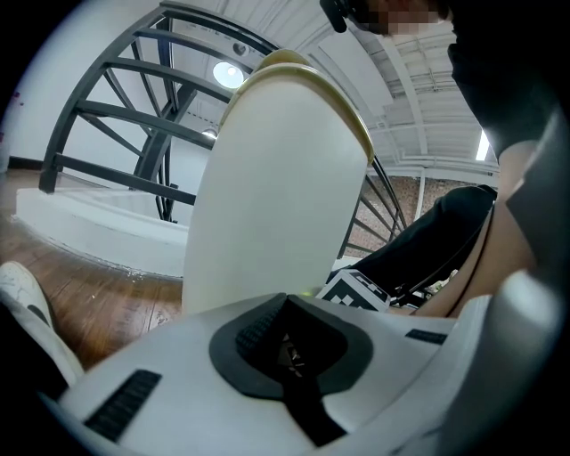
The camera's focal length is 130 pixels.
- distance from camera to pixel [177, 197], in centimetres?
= 33.8
